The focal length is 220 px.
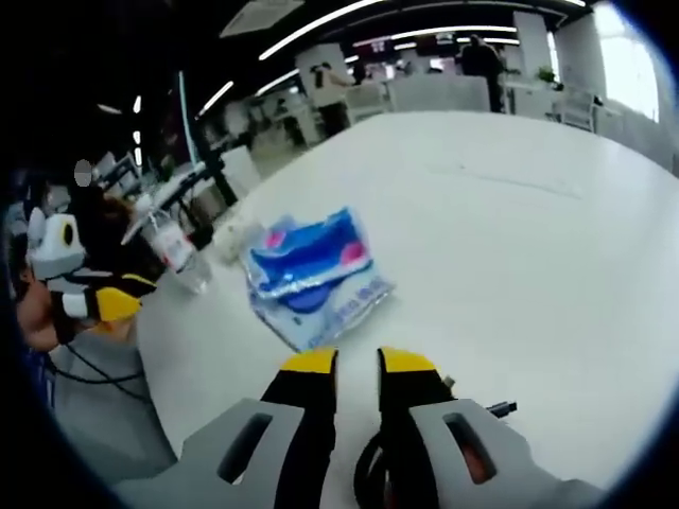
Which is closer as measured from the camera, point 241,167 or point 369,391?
point 369,391

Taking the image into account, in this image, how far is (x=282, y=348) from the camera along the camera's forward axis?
0.644 ft

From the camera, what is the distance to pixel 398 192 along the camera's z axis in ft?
1.123

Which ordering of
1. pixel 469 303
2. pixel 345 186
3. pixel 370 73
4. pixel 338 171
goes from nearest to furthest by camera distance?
pixel 469 303, pixel 345 186, pixel 338 171, pixel 370 73

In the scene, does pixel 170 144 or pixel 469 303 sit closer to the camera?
pixel 469 303

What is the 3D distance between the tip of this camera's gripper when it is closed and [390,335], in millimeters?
59

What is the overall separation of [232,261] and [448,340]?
331 millimetres

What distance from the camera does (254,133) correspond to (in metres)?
4.105

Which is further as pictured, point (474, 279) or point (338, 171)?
point (338, 171)

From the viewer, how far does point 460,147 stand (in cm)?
41.8

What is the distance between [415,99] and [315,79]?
2.608 metres

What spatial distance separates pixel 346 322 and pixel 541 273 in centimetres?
20.0

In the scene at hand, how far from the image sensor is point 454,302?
18.2cm

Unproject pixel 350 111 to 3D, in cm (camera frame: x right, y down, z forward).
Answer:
(-0.1, -171.9, 245.4)

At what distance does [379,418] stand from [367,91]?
295.4cm

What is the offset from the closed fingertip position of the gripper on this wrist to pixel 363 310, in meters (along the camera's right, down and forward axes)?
(-0.001, -0.003, 0.058)

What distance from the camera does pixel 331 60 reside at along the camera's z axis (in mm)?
2956

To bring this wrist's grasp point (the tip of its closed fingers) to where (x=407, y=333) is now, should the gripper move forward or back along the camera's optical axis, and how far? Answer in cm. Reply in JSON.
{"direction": "forward", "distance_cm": 4.8}

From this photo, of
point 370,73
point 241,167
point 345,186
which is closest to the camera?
point 345,186

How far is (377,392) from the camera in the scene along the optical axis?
5.70 inches

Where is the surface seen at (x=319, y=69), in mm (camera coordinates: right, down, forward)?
(-446, -2592, 2466)

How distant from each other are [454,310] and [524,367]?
8.4 cm

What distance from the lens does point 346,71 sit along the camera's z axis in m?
2.942

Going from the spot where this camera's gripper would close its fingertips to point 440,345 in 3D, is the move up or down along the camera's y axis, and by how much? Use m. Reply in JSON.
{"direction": "down", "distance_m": 0.022}

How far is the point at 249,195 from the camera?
21.70 inches

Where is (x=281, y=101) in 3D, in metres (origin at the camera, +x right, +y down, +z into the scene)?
(-1.409, -3.010, 3.718)

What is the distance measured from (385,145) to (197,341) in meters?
0.573
